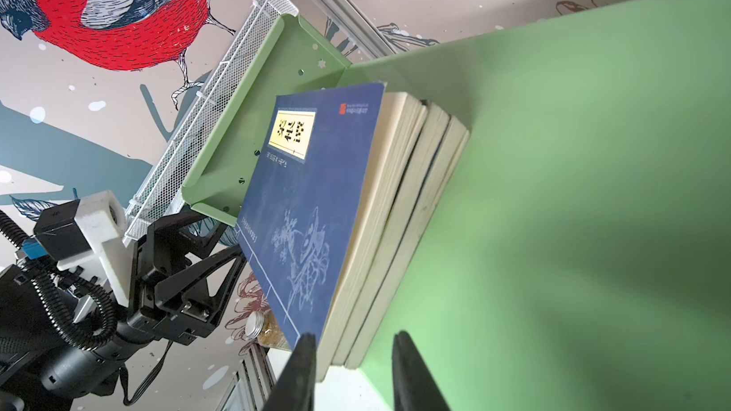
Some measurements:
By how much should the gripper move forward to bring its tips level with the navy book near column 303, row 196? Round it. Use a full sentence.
Counting only the direction the gripper points, the navy book near column 303, row 196 is ahead of the jaw tips by 10 cm.
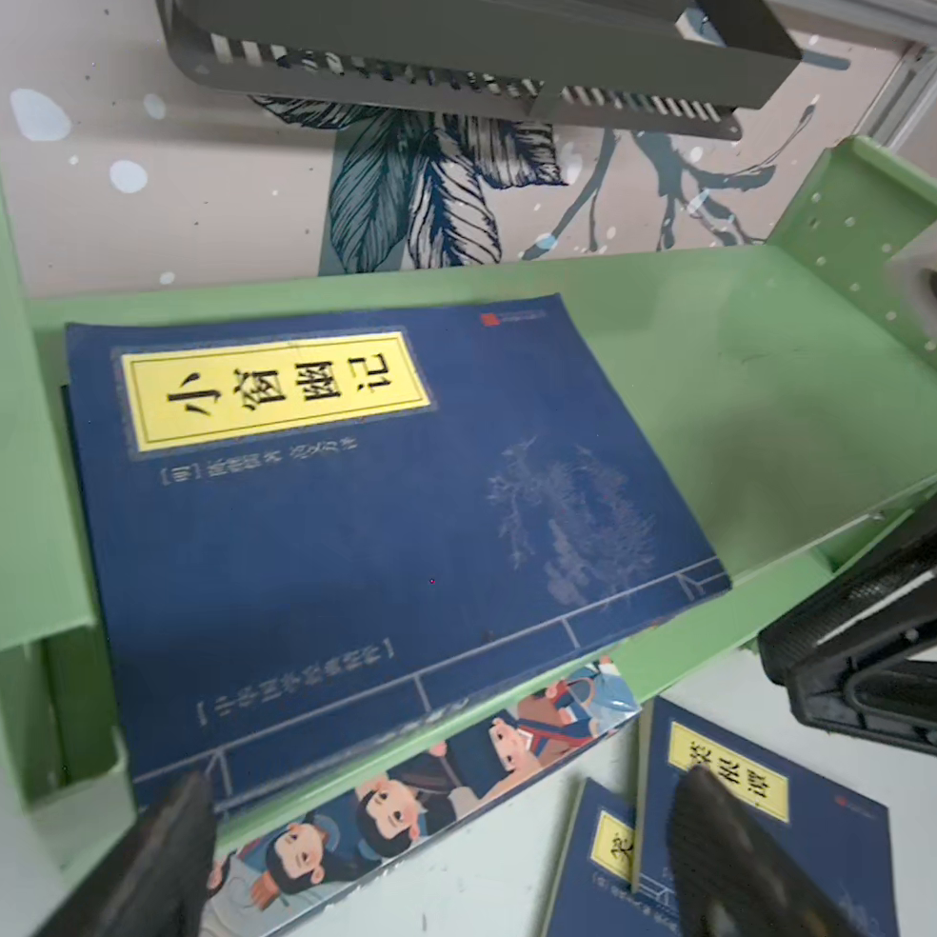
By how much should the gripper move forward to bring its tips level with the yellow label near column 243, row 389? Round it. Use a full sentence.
Counting only the direction the gripper points, the yellow label near column 243, row 389 is ahead of the jaw tips by 12 cm.
